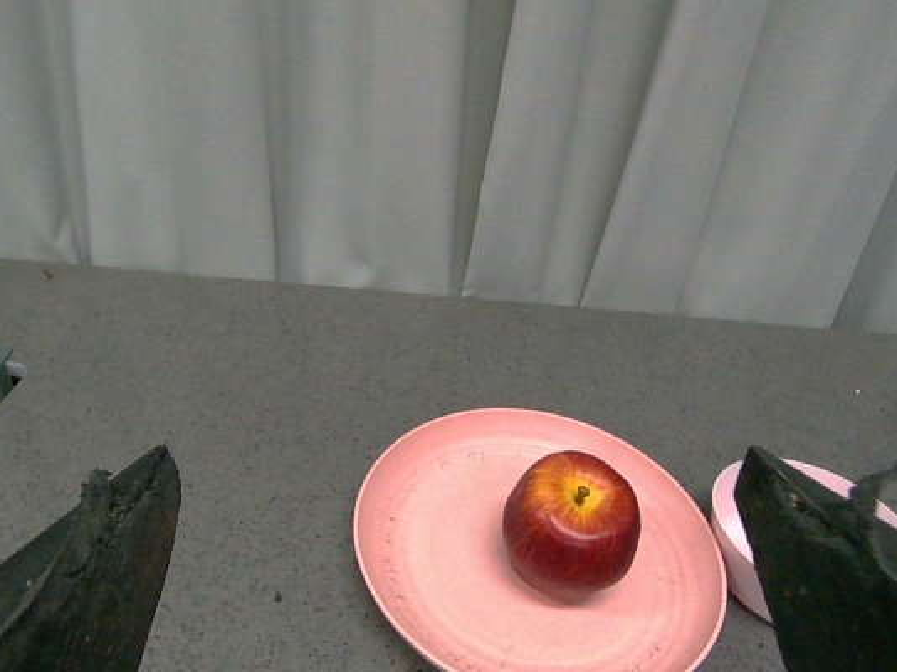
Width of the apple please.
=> The apple has a width of 0.076 metres.
